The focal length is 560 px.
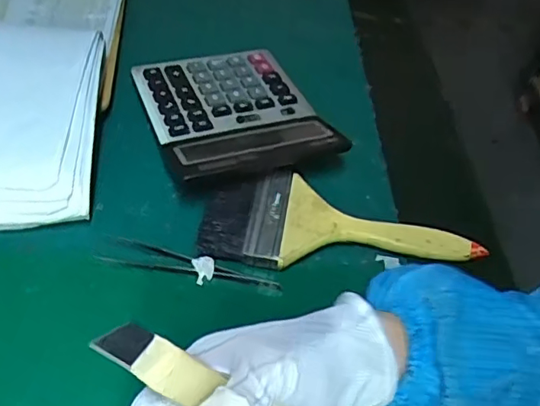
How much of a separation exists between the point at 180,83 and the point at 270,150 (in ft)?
0.430

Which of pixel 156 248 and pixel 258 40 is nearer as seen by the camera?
pixel 156 248

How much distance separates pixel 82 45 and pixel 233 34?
1.363 ft

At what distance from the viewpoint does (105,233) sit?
414mm

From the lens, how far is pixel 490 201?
1.334 meters

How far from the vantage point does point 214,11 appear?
2.744 ft

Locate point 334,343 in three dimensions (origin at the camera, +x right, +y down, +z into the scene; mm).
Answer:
(32, 70, 279)

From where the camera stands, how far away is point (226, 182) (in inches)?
17.16

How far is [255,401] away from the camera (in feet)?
0.798

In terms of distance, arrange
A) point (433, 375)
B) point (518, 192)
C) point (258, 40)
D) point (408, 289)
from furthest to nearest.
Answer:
point (518, 192), point (258, 40), point (408, 289), point (433, 375)

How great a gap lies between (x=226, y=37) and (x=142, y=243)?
55.5 cm

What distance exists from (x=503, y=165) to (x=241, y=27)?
85.9 centimetres

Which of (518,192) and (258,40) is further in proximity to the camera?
(518,192)

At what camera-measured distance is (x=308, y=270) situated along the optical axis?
0.405m

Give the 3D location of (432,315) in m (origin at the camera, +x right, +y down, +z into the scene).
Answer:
(0.092, 0.063, 0.318)

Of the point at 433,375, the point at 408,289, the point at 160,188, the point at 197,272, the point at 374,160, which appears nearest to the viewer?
the point at 433,375

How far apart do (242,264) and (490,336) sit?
168mm

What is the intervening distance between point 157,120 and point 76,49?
0.091 metres

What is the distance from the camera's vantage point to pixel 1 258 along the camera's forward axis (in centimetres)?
39.6

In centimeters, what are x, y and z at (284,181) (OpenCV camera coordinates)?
(1.1, -1.8, 45.6)

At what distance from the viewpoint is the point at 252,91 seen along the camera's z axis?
1.707 ft

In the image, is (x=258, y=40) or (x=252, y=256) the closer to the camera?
(x=252, y=256)

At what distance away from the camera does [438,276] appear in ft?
1.128
